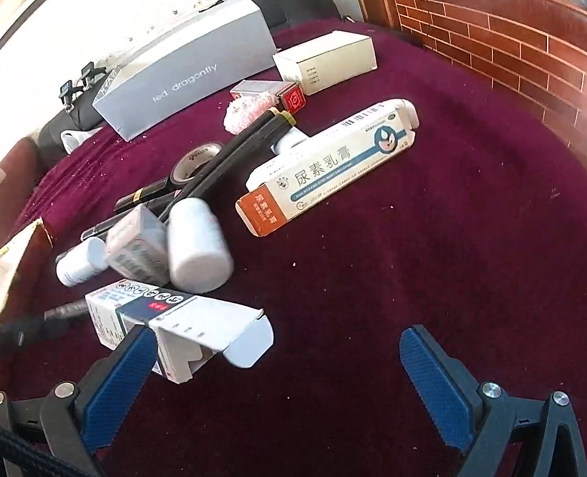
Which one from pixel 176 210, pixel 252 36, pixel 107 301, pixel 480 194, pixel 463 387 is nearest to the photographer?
pixel 463 387

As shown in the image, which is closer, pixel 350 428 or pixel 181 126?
pixel 350 428

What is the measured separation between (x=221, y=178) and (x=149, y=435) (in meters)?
0.17

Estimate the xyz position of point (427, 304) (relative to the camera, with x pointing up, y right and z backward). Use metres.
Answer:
(-0.031, 0.064, -0.126)

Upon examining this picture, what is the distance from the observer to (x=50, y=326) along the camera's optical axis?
0.13 m

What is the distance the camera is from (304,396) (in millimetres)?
118

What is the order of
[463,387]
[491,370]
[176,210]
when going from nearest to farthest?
1. [463,387]
2. [491,370]
3. [176,210]

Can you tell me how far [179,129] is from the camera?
0.35m

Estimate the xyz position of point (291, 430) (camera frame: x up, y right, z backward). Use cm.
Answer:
(-8.5, 0.0, -10.9)

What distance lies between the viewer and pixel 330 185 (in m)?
0.18

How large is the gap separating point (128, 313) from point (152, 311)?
1.3 cm

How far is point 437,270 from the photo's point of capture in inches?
5.27

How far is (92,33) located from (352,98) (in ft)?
5.52

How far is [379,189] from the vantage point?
6.99 inches

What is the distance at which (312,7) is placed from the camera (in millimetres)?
1063

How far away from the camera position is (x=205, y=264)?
14.9cm

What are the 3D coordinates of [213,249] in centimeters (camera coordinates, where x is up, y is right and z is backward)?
(-0.6, -4.2, -15.0)

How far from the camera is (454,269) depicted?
13.1 centimetres

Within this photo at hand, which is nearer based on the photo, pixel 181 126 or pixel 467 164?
pixel 467 164

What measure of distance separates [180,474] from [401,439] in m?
0.11

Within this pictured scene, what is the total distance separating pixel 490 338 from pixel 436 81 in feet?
0.80

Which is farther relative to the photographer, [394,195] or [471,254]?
[394,195]
